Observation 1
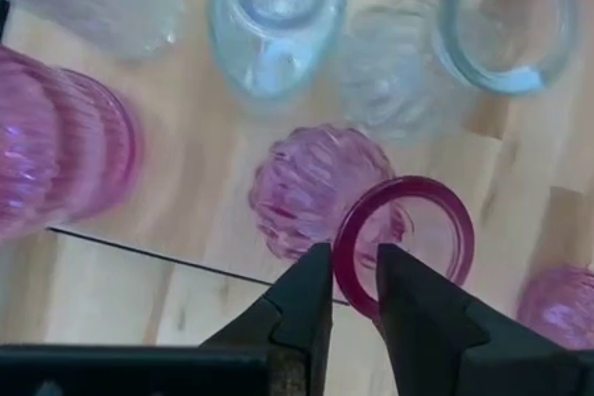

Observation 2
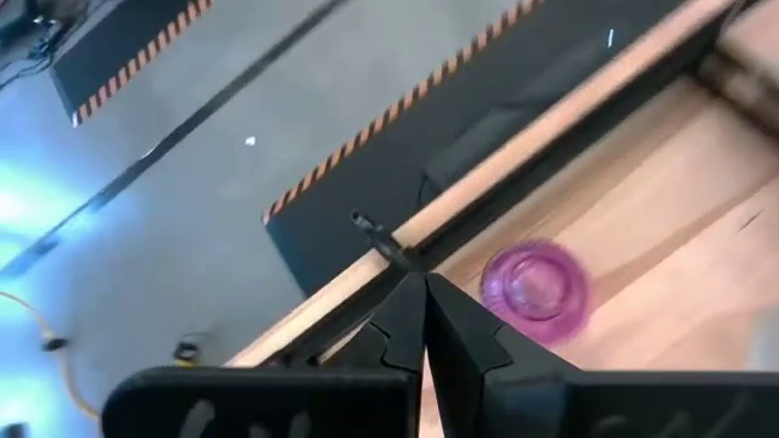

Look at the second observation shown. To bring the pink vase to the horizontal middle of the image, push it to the left.
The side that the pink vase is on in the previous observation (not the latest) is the left.
